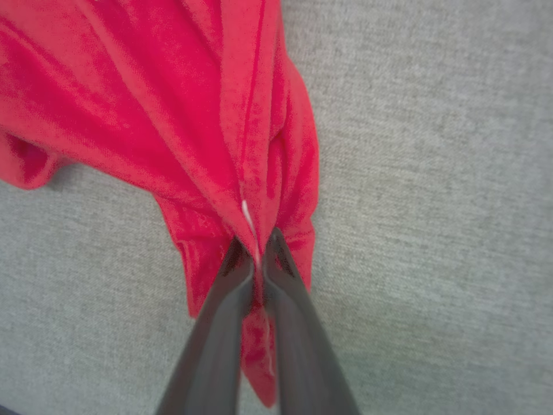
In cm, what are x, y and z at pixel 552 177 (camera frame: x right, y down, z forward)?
(9.5, -1.0, 10.3)

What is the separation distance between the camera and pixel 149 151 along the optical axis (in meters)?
0.098

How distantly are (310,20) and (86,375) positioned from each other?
0.595ft

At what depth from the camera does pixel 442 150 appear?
0.104 metres

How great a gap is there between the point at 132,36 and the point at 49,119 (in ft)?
0.138

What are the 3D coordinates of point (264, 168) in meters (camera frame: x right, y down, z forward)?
(-0.004, -0.012, 0.085)

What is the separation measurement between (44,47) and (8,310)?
123 mm

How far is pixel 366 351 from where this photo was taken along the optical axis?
0.361ft

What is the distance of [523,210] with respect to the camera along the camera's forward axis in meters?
0.104

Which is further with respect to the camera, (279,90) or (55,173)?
(55,173)

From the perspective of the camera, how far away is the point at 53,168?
0.343ft

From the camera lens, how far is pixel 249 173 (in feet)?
0.274

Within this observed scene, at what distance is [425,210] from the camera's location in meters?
0.106

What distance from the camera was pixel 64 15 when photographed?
0.312ft

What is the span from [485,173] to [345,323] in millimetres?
73

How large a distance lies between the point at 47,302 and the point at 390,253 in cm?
15.1

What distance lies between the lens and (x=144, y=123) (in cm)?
9.9

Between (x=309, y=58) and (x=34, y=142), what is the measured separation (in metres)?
0.104

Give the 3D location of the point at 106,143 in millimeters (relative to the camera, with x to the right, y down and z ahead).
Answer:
(-61, -23, 95)
